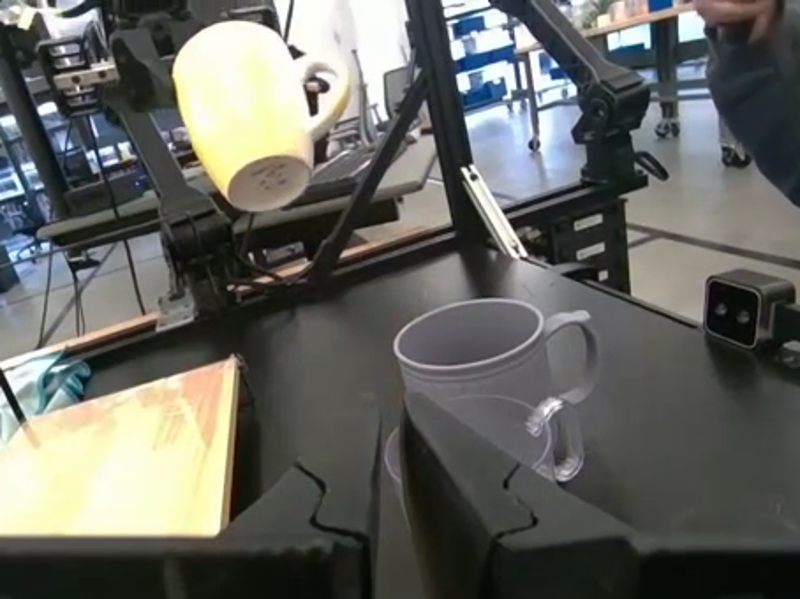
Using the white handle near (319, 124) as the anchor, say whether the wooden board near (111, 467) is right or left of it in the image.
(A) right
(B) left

(B) left

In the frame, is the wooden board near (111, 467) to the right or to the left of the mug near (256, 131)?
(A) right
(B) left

(B) left

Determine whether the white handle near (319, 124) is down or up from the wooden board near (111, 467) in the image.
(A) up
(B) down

(A) up

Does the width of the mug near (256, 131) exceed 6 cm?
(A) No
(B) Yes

(B) Yes

